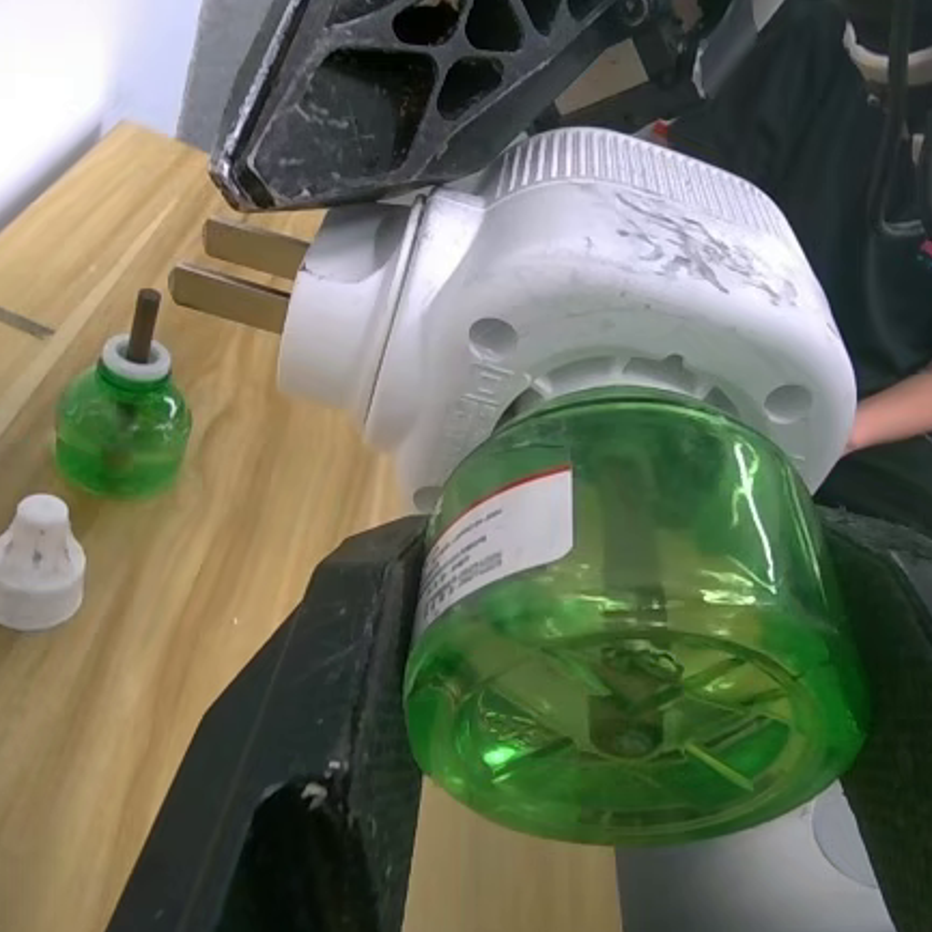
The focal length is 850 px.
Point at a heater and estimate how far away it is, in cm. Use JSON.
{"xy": [601, 285], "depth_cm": 9.0}
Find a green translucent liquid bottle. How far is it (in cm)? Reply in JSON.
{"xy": [623, 610], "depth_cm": 6.6}
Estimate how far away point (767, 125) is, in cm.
86.7
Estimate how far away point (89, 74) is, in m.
0.42
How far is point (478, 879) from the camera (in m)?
0.26
